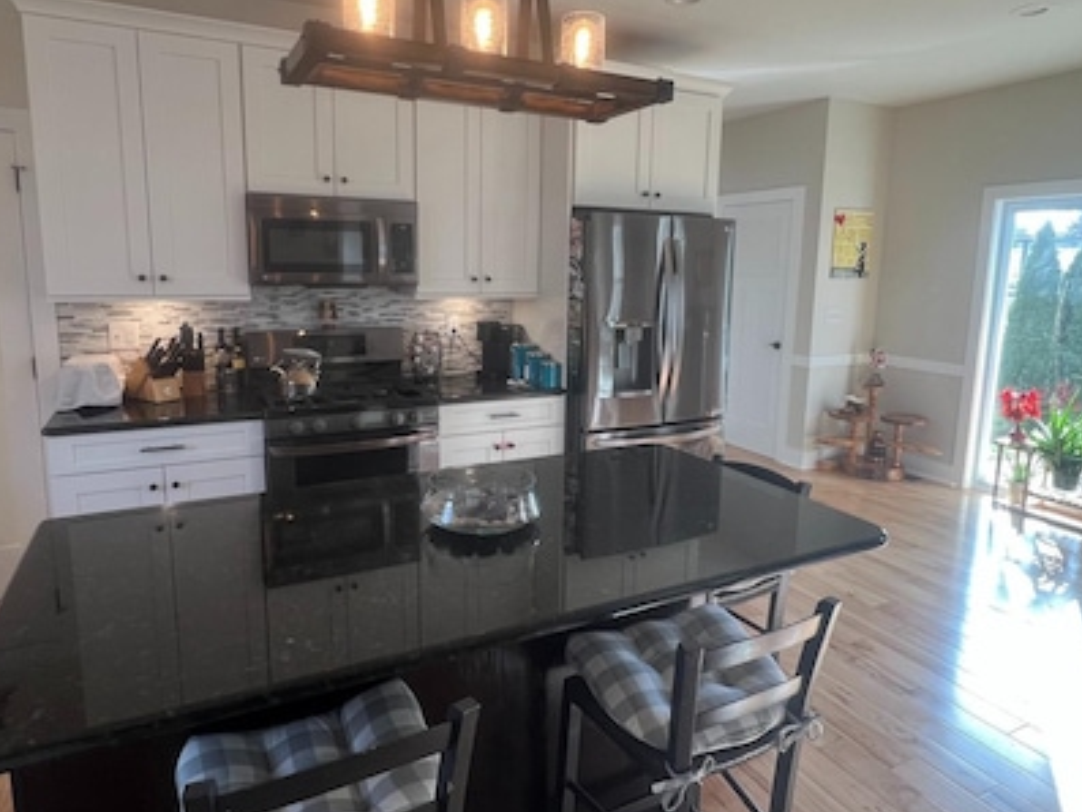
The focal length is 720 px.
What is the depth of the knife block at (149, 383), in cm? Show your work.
Edge pixels: (124, 381), (183, 381)
Actual span ≈ 25.7 cm
Span in the image = 183 - 124 = 59 px
Depth = focal length * actual span / span in the image = 720 * 25.7 / 59 = 313.6 cm
